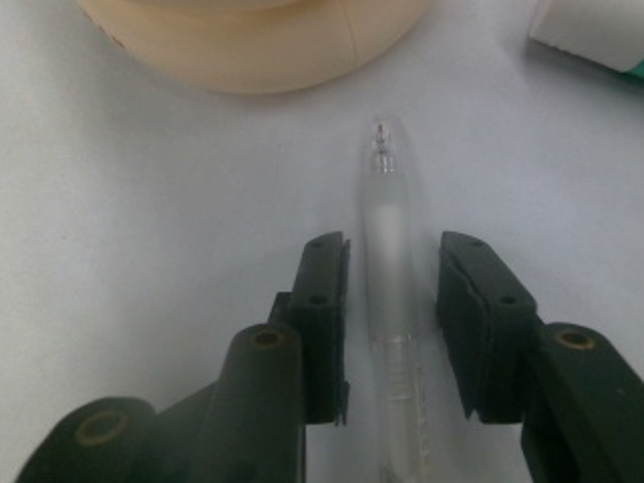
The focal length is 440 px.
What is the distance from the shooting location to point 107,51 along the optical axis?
12.7 cm

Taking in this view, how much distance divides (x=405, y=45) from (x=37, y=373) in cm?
13.0

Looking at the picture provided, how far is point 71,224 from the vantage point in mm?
122

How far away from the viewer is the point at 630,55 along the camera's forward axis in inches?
3.83

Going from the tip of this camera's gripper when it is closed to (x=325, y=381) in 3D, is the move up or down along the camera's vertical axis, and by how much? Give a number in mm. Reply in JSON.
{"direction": "down", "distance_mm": 17}

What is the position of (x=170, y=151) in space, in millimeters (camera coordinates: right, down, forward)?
(-41, -24, 121)

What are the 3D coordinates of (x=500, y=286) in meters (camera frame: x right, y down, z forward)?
(0.030, 0.008, 0.072)

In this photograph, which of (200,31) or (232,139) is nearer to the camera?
(200,31)

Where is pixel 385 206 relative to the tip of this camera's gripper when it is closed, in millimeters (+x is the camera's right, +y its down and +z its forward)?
(0, -15, 1)

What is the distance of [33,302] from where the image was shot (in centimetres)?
12.1

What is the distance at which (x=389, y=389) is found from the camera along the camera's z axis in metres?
0.105

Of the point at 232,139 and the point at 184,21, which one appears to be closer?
the point at 184,21

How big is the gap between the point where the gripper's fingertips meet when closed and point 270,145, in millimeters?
45

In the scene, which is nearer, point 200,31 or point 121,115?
point 200,31

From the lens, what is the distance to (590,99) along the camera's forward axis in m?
0.110

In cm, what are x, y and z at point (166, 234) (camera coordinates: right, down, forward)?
(-4.1, -0.2, 11.9)

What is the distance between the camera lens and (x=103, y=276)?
0.392 ft

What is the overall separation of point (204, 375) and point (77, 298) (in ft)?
0.130

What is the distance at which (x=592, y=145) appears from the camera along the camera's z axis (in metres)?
0.109

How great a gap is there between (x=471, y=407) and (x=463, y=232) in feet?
0.158

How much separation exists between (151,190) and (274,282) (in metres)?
0.042

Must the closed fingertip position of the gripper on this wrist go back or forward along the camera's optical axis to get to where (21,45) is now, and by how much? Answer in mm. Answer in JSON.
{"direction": "forward", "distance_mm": 18}

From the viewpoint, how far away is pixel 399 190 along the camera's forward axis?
0.370 feet
